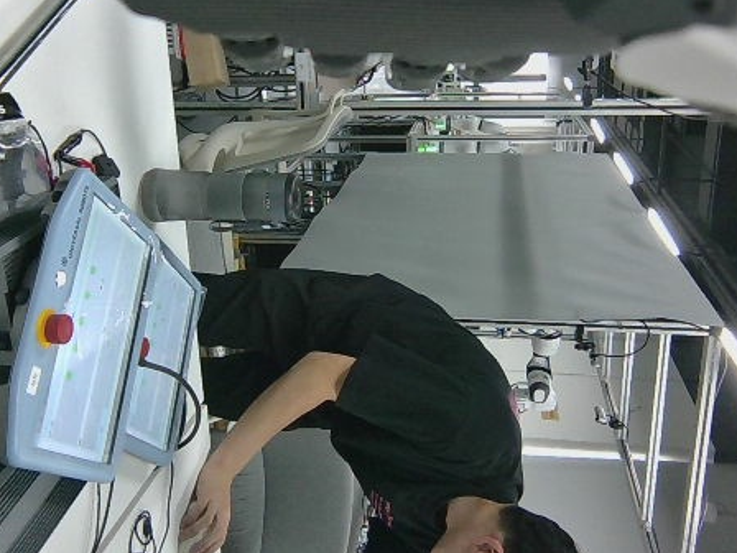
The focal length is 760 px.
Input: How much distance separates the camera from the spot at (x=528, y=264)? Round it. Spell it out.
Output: Two hundred fifty centimetres
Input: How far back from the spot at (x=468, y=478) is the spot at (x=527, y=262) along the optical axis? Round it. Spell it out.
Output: One hundred sixteen centimetres
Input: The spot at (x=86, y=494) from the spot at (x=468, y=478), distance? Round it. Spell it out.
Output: Sixty-six centimetres
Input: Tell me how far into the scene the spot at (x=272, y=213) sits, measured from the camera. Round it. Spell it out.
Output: One hundred fourteen centimetres
